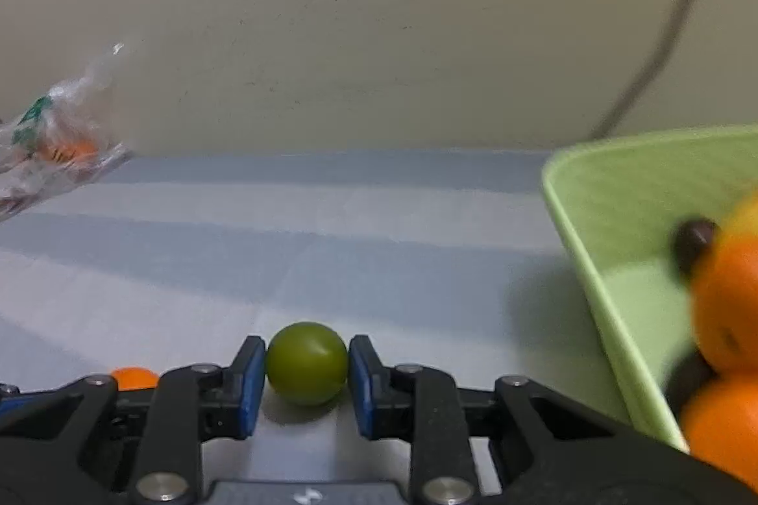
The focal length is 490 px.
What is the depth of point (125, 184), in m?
0.416
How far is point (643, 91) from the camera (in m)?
0.251
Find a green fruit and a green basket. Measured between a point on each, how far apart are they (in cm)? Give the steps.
Green fruit: pixel (307, 360), depth ≈ 13.4 cm
Green basket: pixel (616, 196), depth ≈ 17.6 cm
Offset in the image plane ≈ 14.1 cm
Depth offset = 17.6 - 13.4 = 4.2 cm
Total distance = sqrt(offset in the image plane^2 + depth offset^2) = sqrt(14.1^2 + 4.2^2) = 14.7 cm
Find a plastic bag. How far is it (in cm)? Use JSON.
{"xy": [58, 146], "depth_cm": 45.2}
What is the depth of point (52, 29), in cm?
42.5
